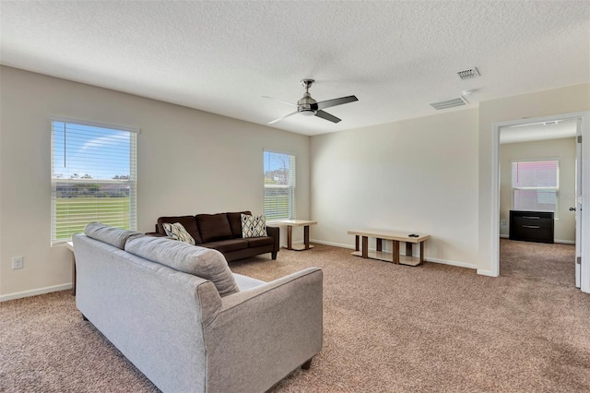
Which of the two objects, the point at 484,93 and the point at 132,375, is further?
the point at 484,93

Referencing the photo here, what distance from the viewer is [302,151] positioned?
684cm

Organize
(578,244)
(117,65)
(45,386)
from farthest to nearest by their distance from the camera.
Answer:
(578,244) > (117,65) > (45,386)

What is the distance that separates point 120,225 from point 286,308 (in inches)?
130

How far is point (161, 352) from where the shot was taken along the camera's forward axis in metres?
1.59

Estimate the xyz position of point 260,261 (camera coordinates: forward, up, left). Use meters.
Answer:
(5.00, -1.11, 0.59)

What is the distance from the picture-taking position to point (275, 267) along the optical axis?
459 cm

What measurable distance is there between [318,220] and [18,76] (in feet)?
18.0

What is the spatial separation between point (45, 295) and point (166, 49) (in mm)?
3089

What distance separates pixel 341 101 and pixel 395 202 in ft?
10.1

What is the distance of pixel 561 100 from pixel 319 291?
13.5 feet

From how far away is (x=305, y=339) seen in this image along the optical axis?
1888mm

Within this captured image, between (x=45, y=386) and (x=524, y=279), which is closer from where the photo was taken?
(x=45, y=386)

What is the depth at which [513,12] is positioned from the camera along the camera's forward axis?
2.19 m

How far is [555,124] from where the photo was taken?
5.26m

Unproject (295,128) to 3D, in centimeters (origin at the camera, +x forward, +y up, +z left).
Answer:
(617, 143, -1)

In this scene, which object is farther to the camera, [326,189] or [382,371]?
[326,189]

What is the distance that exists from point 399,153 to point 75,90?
16.8 ft

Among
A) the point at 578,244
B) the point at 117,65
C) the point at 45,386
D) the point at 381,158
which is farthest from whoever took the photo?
the point at 381,158

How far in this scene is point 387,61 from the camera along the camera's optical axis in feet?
9.87

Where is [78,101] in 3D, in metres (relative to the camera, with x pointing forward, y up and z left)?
(3.64, 1.19, 2.69)

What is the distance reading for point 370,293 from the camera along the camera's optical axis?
3.49 m

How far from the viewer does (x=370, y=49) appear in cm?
275
